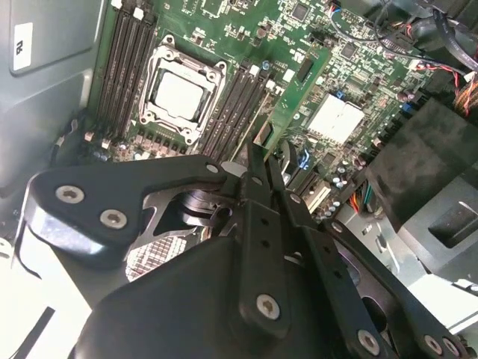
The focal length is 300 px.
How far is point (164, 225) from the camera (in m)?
0.106
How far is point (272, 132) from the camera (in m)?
0.169
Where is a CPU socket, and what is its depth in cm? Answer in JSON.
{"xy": [183, 87], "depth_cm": 30.4}
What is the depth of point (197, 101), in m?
0.311
